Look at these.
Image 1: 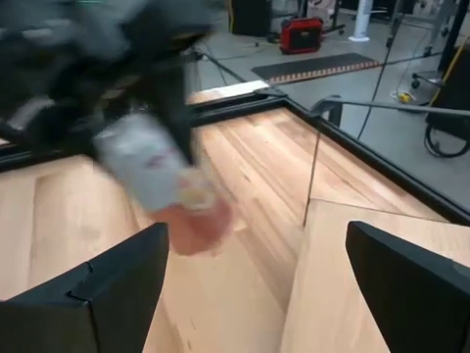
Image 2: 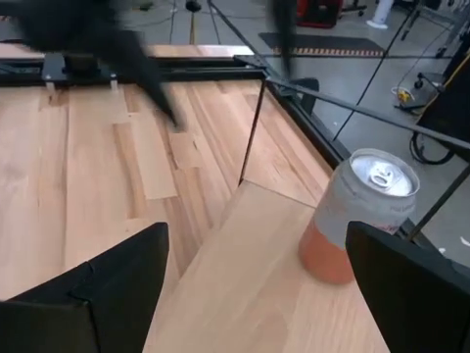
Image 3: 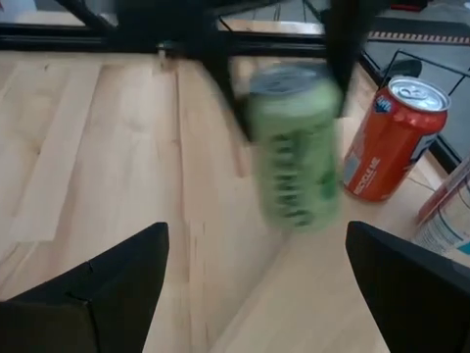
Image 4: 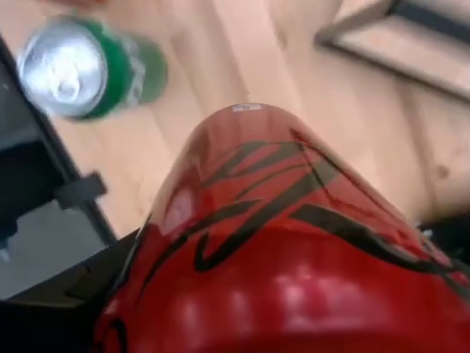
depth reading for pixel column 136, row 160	32.7 cm
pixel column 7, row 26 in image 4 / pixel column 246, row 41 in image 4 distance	22.8 cm
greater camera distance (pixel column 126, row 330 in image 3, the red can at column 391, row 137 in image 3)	The red can at column 391, row 137 in image 3
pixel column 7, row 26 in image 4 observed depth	29.8 cm
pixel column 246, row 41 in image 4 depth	28.3 cm
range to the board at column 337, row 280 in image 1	31.4 cm
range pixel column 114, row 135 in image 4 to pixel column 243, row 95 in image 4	13.6 cm
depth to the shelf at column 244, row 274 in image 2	30.3 cm
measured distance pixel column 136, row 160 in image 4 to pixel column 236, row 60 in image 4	14.1 cm
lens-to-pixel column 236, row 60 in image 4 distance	28.8 cm
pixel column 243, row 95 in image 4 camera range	29.7 cm
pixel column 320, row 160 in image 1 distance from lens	56.9 cm
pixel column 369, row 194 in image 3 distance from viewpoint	34.2 cm
